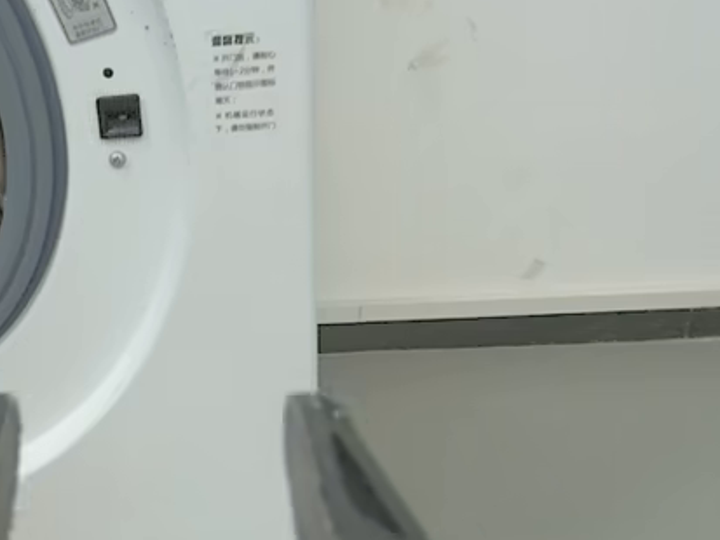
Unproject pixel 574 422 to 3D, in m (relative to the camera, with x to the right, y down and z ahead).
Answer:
(0.237, 0.177, 1.059)

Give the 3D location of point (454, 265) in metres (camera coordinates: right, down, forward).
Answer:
(0.111, -0.004, 1.154)

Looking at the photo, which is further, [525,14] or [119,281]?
[525,14]

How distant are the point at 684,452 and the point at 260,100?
75.6 centimetres

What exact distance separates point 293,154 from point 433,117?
65.3 centimetres

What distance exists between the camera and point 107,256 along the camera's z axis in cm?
47.6

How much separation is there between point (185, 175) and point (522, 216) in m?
0.740

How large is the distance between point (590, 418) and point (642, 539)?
0.667 feet

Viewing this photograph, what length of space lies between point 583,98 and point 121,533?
0.768 m

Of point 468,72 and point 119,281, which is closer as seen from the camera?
point 119,281

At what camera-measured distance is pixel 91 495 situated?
0.524 meters

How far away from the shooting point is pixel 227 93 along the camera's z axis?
16.84 inches

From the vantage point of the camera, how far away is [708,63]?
3.584ft

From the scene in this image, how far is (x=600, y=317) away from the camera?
1201 millimetres

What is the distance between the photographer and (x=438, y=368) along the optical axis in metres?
1.163

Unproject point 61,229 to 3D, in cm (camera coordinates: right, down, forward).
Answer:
(-16.7, -2.6, 47.0)

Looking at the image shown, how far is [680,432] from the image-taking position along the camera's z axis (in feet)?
3.429

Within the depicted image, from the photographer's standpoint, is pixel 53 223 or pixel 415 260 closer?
pixel 53 223

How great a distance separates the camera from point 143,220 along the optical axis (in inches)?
18.40

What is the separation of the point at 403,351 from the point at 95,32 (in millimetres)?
828

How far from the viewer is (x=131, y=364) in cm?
49.1
